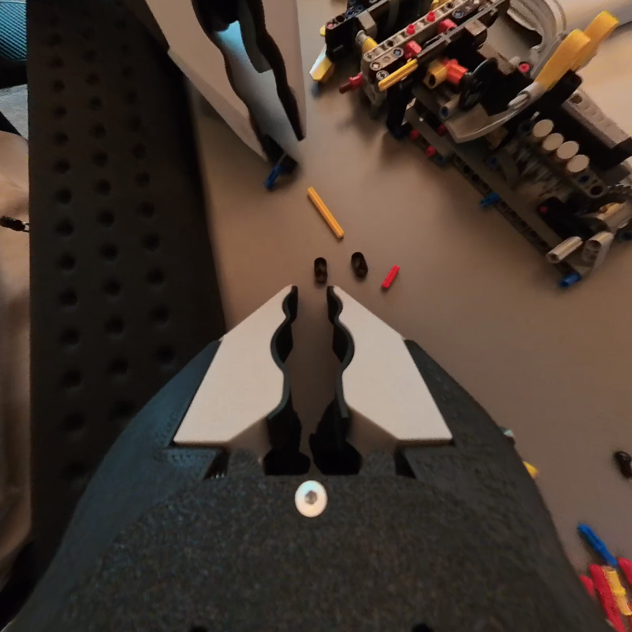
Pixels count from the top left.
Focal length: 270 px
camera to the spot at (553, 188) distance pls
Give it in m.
The spot at (553, 188) sits about 0.153m away.

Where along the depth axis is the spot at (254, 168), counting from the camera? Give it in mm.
181mm.

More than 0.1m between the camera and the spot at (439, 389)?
no

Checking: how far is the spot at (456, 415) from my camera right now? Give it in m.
Roughly 0.069m from the viewpoint.

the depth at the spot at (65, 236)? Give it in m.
Close to 0.151m.

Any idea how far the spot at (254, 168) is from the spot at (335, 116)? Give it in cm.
Roughly 6.9cm.

